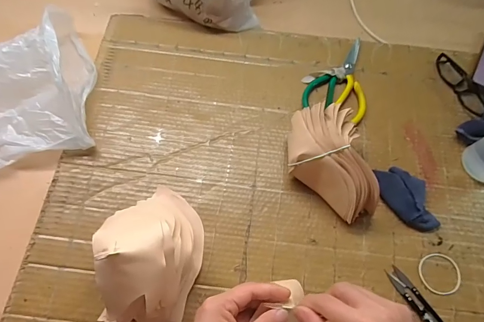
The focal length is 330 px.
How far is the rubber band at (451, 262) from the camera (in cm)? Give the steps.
Edge pixels: (418, 274), (461, 274)
Real size ≈ 5.8 cm
Size in the image = 461 - 418 = 43 px
Distance = focal length · real size / size in the image = 330 · 5.8 / 43 = 44.5 cm
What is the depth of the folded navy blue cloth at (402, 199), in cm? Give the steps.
Edge pixels: (395, 166), (420, 231)
Real size ≈ 10.2 cm
Size in the image = √((420 - 395)² + (231 - 166)²) = 70 px
Distance = focal length · real size / size in the image = 330 · 10.2 / 70 = 48.1 cm
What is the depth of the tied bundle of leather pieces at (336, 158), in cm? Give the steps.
Edge pixels: (307, 107), (351, 224)
Real size ≈ 17.5 cm
Size in the image = √((351 - 307)² + (224 - 107)²) = 125 px
Distance = focal length · real size / size in the image = 330 · 17.5 / 125 = 46.2 cm
